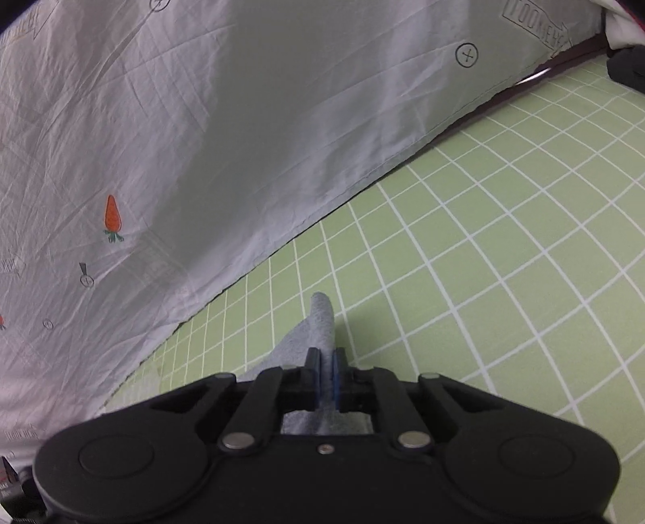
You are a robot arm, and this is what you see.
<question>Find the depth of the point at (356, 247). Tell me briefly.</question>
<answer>278mm or so.</answer>
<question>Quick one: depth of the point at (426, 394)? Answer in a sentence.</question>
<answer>Its depth is about 80mm.</answer>
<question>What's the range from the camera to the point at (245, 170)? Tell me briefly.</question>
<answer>Somewhere near 304mm.</answer>
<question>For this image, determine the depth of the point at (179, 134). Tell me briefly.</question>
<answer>Approximately 253mm.</answer>
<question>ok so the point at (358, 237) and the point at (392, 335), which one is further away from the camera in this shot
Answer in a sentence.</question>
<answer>The point at (358, 237) is deeper.</answer>
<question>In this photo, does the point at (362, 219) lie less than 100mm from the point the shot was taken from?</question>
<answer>no</answer>
